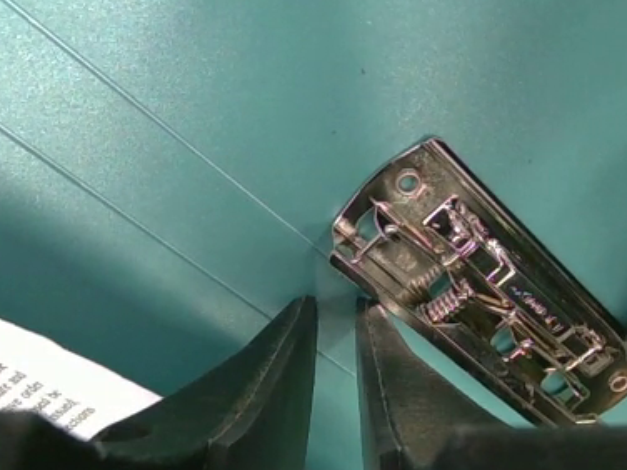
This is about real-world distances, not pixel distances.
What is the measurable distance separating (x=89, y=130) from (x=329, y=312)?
0.212ft

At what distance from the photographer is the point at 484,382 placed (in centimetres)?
15.9

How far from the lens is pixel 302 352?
0.133m

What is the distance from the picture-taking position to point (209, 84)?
0.123 metres

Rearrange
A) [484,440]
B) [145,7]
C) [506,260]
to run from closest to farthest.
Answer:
[484,440] → [145,7] → [506,260]

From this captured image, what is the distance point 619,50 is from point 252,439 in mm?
102

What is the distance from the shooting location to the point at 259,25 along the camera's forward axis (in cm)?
11.9

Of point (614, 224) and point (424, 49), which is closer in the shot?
point (424, 49)

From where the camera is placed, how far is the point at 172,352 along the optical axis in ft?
0.507

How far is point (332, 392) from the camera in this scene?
0.164 m

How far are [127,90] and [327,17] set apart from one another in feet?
0.130

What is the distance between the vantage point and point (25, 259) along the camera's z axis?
140 mm

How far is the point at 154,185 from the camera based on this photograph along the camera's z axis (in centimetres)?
13.3

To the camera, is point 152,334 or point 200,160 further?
point 152,334

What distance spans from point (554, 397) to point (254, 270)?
8.4 centimetres

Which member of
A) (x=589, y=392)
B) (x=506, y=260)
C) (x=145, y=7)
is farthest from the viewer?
(x=589, y=392)

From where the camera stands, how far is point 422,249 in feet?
0.458

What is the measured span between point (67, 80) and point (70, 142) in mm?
12

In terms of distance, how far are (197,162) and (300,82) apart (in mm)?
26

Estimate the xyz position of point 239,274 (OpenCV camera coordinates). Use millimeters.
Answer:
(-16, 9, 145)

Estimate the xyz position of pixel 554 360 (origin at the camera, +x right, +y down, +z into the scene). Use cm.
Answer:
(6.0, 3.1, 15.8)

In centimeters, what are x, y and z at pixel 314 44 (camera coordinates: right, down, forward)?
(0.0, -3.5, 12.1)

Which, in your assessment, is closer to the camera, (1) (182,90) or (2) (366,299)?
(1) (182,90)
